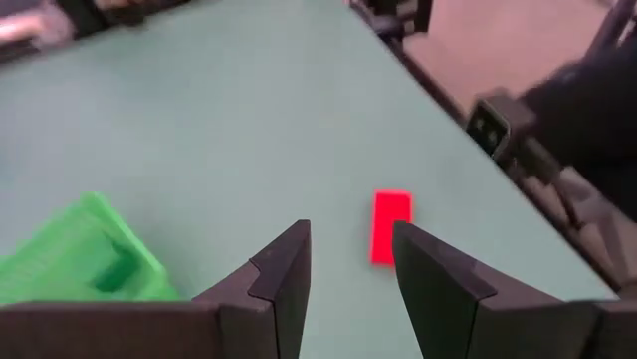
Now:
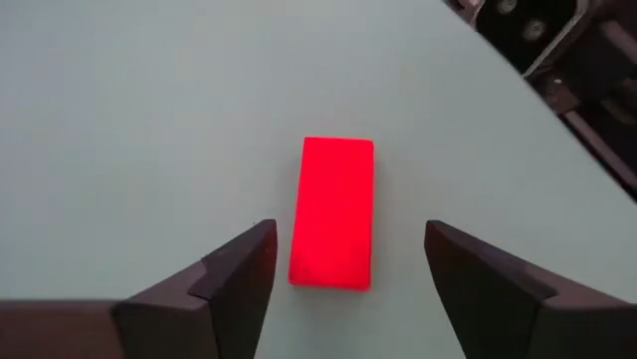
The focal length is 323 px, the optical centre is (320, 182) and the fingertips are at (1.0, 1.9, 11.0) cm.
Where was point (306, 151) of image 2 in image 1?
[376, 199]
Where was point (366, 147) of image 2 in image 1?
[407, 197]
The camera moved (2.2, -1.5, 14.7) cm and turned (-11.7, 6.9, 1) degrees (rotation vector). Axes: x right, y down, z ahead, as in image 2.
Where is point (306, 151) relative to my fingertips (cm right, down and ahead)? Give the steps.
Match in image 1: (376, 199)
Lens distortion: small
With the camera's turn undone = (376, 199) rotated by (11.7, -6.9, -1) degrees = (337, 132)
Shift in x = 337 - 306 = 31 px
Pixels from centre = 337 - 320 = 17 px
Depth = (focal length × move right - pixels from centre × move ahead) / shift = (323 × 2.2 - 17 × 14.7) / 31 = (710.6 - 249.9) / 31 = 460.7 / 31 = 14.9 cm
Right of the camera = (x - centre x) × depth / focal length = (306 - 320) × 14.9 / 323 = -0.6 cm
Down from the camera = (y - centre y) × depth / focal length = (151 - 182) × 14.9 / 323 = -1.4 cm
From the fingertips = (right, down, depth) - fingertips = (-0.6, -1.4, 14.9) - (1.0, 1.9, 11.0) = (-1.6, -3.3, 3.9) cm
Would closing now pinch that exact spot? no
